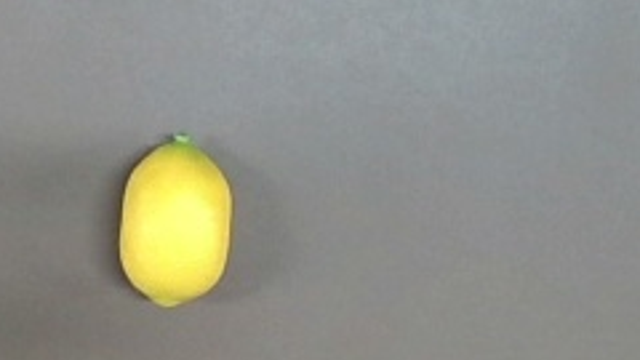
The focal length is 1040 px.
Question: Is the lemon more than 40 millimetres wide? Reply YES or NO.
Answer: YES

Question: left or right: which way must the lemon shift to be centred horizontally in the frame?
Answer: right

